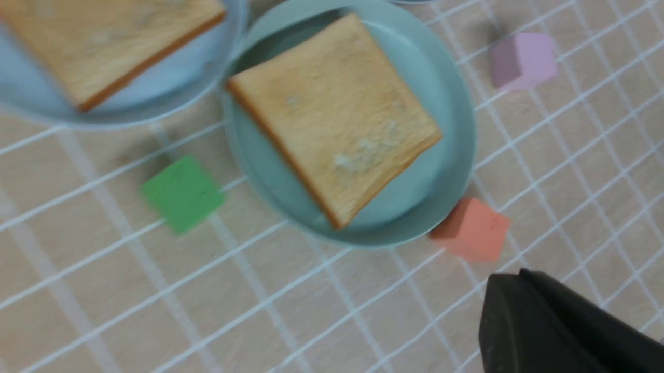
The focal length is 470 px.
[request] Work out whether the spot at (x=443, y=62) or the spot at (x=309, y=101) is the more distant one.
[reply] the spot at (x=443, y=62)
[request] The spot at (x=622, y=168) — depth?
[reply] 451 mm
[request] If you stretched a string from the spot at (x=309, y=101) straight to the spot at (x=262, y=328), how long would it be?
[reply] 153 mm
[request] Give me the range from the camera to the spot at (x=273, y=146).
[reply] 328 mm
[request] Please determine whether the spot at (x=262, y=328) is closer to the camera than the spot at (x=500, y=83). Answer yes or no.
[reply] yes
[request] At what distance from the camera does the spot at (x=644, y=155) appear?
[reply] 464 mm
